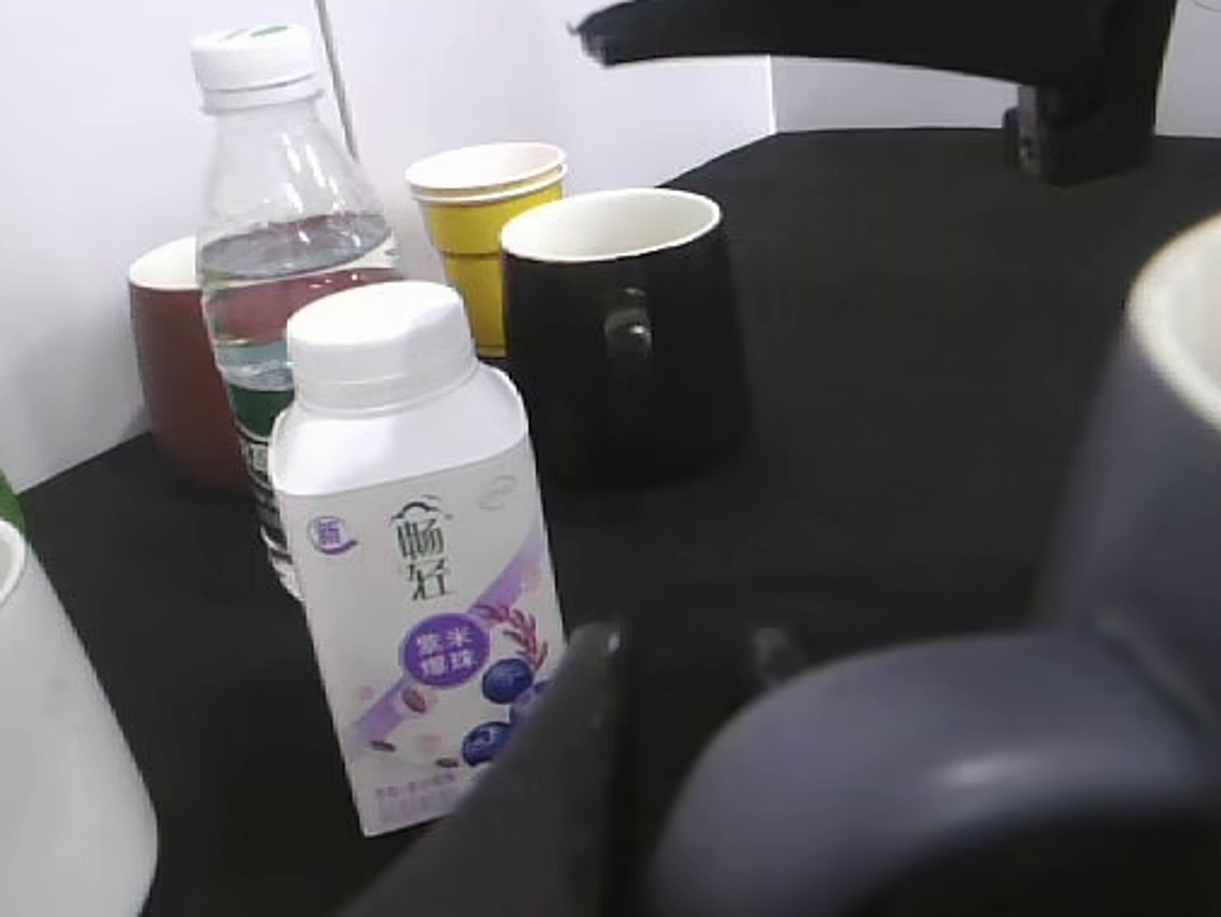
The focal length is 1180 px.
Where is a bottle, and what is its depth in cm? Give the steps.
Position in the image: (404, 469)
Edge pixels: (299, 578), (541, 518)
Size in pixels = sqrt((541 - 299)^2 + (578 - 518)^2) = 249 px
Real size ≈ 5.2 cm
Distance = focal length * real size / size in pixels = 1180 * 5.2 / 249 = 24.6 cm
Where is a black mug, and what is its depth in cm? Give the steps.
Position in the image: (618, 278)
Edge pixels: (510, 352), (737, 323)
Size in pixels = sqrt((737 - 510)^2 + (352 - 323)^2) = 229 px
Real size ≈ 8.0 cm
Distance = focal length * real size / size in pixels = 1180 * 8.0 / 229 = 41.2 cm
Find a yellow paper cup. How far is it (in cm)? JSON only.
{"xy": [469, 191], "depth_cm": 50.0}
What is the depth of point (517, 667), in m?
0.267
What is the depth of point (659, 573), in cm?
35.8
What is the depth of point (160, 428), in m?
0.441
